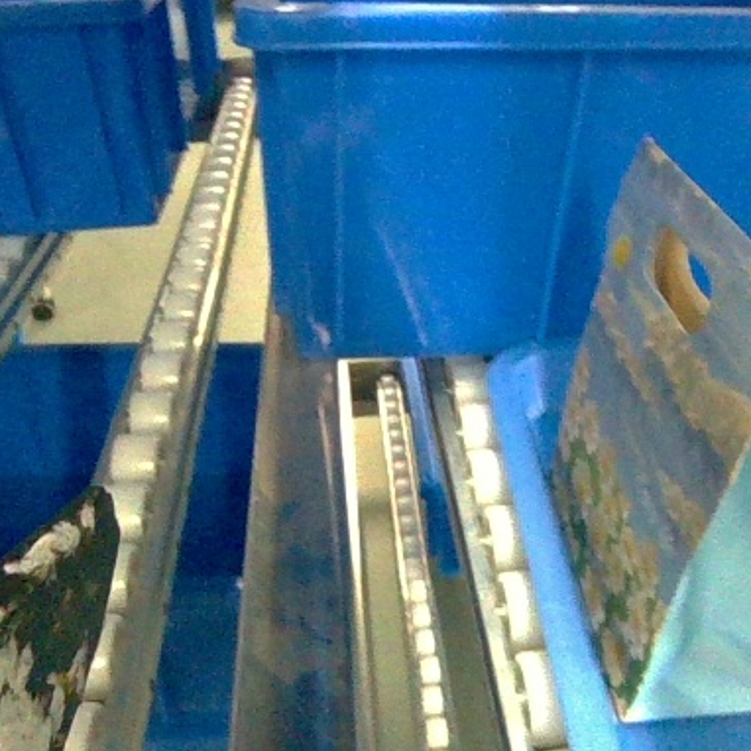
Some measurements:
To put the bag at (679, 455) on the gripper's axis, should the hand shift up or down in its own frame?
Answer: To aim directly at the bag at (679, 455), the end effector must shift, in its own frame, down.
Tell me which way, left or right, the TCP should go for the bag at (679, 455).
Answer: Compared with the jaws, the bag at (679, 455) is off to the right.
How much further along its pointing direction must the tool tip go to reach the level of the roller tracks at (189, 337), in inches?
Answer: The gripper's remaining advance to be level with the roller tracks at (189, 337) is 13.5 in.
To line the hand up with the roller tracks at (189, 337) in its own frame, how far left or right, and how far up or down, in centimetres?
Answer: In the gripper's own frame, pointing the fingers straight at the roller tracks at (189, 337) calls for a shift of 12.7 cm to the left and 18.1 cm down.
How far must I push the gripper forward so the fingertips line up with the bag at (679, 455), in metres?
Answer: Projected onto the approach axis, the distance from the fingertips to the bag at (679, 455) comes to 0.103 m.
